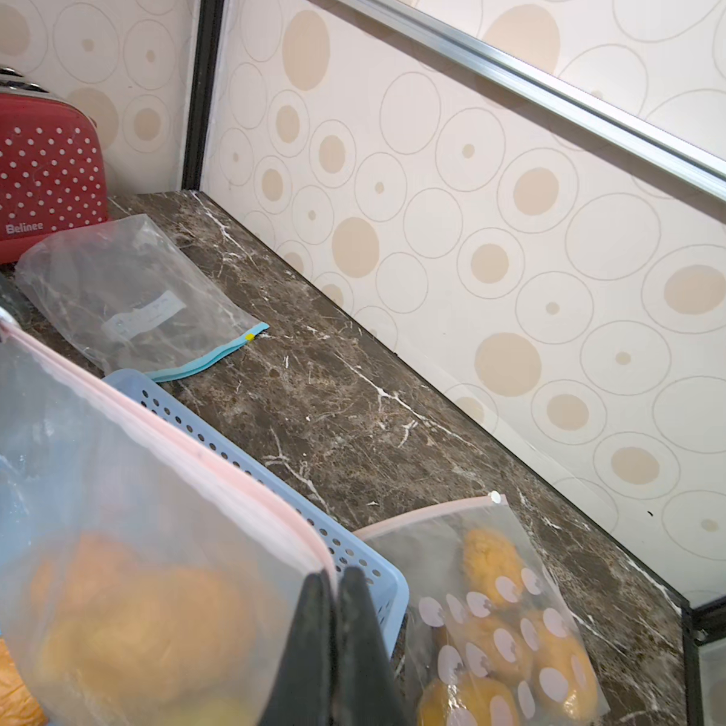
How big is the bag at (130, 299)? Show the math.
Physical span ≈ 26.7 cm
Edge pixels: (57, 233), (205, 368)
Span in pixels = sqrt((205 - 57)^2 + (368 - 233)^2) = 200 px
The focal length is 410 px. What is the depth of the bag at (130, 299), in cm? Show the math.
Depth = focal length * physical span / span in pixels = 410 * 26.7 / 200 = 54.7 cm
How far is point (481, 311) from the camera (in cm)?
66.8
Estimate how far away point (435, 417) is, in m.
0.664
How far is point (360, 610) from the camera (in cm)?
7.8
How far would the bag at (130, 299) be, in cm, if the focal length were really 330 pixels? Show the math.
Depth = focal length * physical span / span in pixels = 330 * 26.7 / 200 = 44.1 cm
